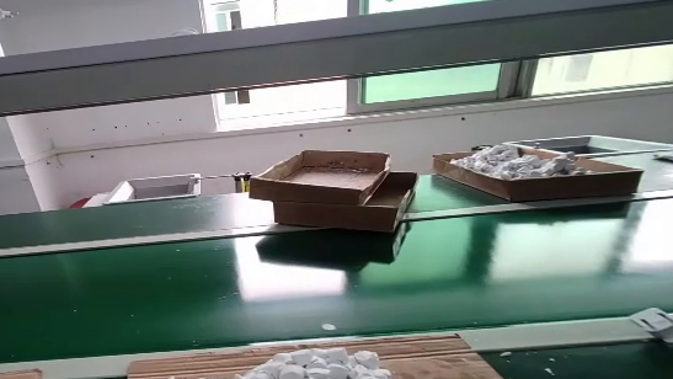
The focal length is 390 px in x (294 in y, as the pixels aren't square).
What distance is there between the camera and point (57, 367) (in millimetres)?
362

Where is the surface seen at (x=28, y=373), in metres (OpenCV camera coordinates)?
(-0.349, 0.293, 0.348)

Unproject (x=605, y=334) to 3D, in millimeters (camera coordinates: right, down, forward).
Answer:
(286, 223, 570)

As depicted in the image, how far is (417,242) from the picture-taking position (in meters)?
2.824

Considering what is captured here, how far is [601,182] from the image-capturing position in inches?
43.86

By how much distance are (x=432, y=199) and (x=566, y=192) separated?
265 millimetres

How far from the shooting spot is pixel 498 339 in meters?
0.526

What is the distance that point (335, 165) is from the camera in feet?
3.937

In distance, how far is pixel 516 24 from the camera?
45.0cm

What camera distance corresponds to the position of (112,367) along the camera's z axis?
1.239 ft

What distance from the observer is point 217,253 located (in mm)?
2399

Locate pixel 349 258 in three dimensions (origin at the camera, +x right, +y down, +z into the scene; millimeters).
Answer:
(23, 204, 916)

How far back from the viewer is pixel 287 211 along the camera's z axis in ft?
2.935
